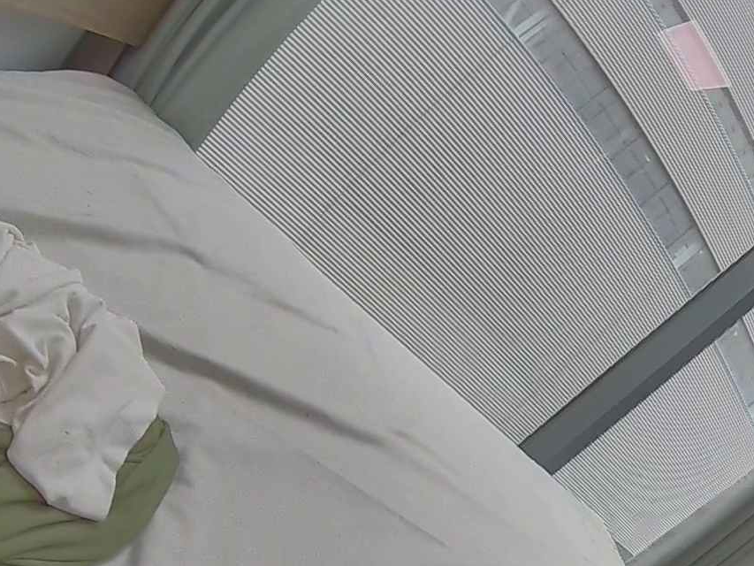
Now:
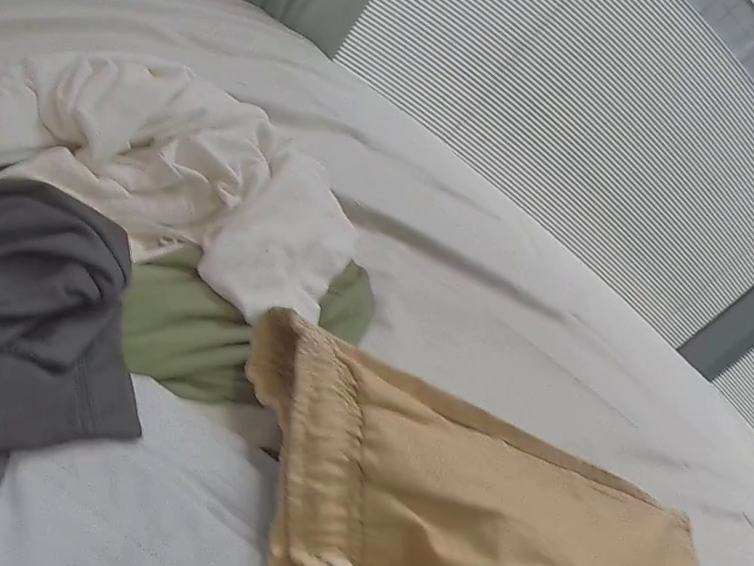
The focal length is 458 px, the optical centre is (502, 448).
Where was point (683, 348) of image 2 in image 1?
[535, 435]
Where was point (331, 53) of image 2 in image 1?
[195, 143]
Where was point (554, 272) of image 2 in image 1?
[386, 387]
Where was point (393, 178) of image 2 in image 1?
[224, 304]
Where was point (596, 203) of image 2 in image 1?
[442, 308]
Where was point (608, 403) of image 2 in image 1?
[421, 526]
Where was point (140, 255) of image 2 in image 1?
out of view
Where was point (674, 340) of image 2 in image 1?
[523, 430]
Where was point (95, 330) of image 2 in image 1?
out of view
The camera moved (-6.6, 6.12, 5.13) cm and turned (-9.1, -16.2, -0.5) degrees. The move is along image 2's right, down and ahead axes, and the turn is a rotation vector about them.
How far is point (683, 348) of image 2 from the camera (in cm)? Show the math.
Match in image 1: (535, 435)
Lens distortion: too large to triangulate
Depth by eye ≈ 144.0 cm
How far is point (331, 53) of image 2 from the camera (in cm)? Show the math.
Match in image 1: (195, 143)
Lens distortion: too large to triangulate
Depth by eye ≈ 77.1 cm
